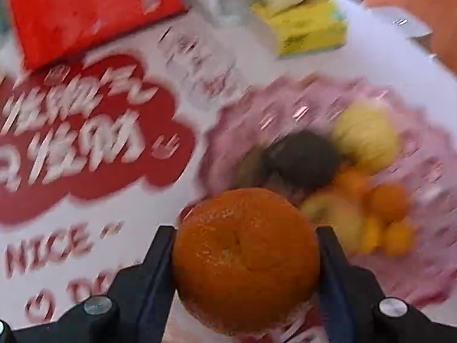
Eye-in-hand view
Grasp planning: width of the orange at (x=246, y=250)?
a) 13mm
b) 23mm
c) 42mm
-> c
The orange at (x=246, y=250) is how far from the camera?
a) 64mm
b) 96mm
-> b
